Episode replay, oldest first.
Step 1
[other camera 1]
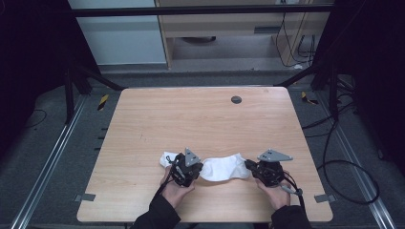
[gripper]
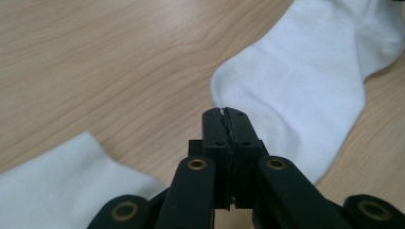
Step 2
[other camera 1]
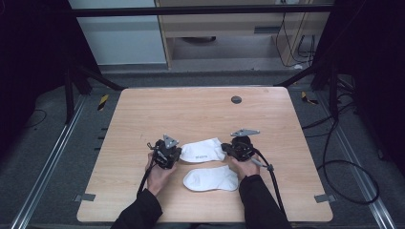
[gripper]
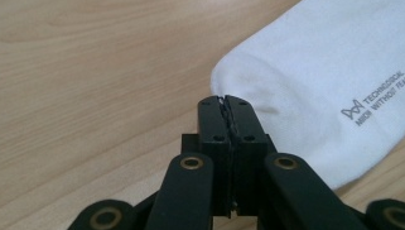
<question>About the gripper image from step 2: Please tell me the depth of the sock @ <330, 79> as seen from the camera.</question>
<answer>0.135 m</answer>
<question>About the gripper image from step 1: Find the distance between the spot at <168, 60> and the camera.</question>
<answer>0.191 m</answer>
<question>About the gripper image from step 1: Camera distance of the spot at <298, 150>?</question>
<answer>0.140 m</answer>
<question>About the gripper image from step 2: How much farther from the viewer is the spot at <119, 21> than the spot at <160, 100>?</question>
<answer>0.027 m</answer>
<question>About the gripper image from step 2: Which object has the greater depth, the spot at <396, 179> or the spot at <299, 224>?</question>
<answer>the spot at <396, 179></answer>
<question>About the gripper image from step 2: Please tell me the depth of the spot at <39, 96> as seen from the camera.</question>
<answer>0.147 m</answer>
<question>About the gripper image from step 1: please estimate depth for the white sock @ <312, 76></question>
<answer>0.174 m</answer>
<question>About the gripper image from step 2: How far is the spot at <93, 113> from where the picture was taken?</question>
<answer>0.142 m</answer>
